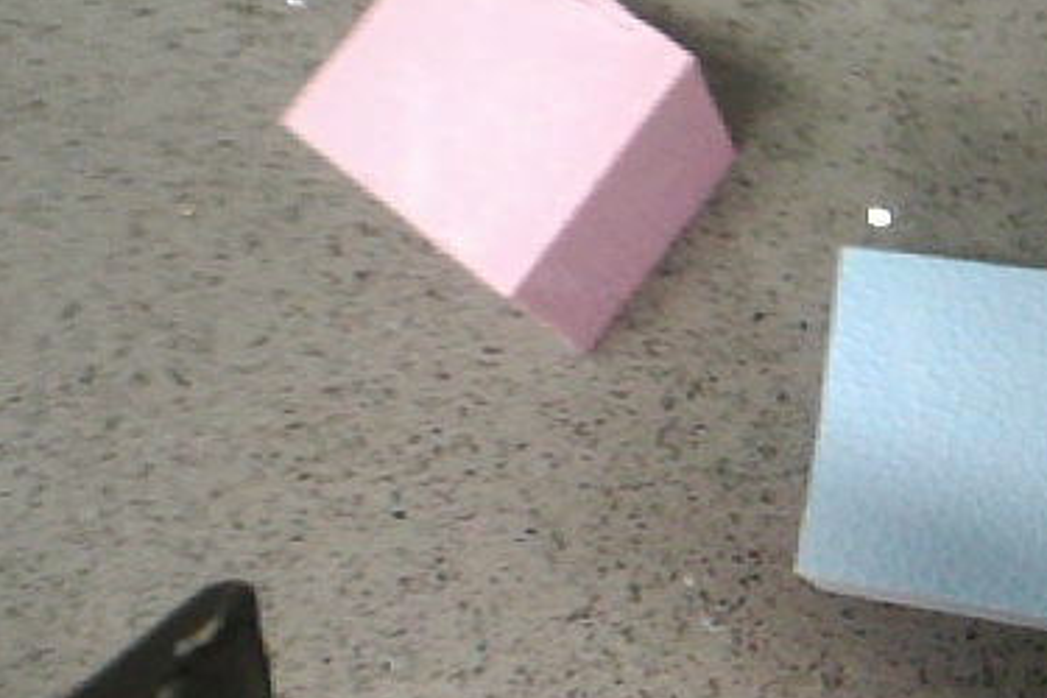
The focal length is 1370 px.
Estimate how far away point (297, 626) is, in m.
0.315
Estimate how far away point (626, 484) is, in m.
0.308
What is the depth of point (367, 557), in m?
0.315
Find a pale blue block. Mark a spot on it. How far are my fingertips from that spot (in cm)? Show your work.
Where the fingertips would meet: at (713, 671), depth ≈ 11.7 cm
Pale blue block: at (1000, 397), depth ≈ 23.6 cm
Forward = object depth - fingertip depth = 23.6 - 11.7 = 11.9 cm
Right of the fingertips ≈ 5.2 cm
Down from the fingertips ≈ -1.4 cm
Distance = √(forward² + right² + down²) = √(11.9² + 5.2² + (-1.4)²) = 13.1 cm
